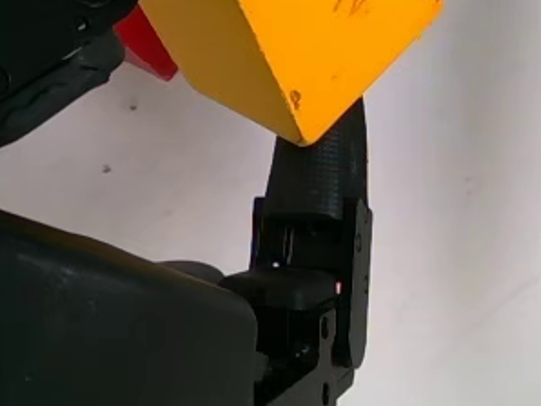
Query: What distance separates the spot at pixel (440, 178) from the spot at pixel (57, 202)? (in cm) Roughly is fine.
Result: approx. 21 centimetres
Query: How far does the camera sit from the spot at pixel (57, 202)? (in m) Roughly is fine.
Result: approx. 0.25 metres
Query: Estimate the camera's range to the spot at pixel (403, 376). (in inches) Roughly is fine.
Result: approx. 17 inches
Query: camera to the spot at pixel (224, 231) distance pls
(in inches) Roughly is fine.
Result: approx. 12 inches
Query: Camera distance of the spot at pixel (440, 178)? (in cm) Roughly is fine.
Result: approx. 38 centimetres
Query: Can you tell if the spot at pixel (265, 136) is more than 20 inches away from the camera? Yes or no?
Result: no
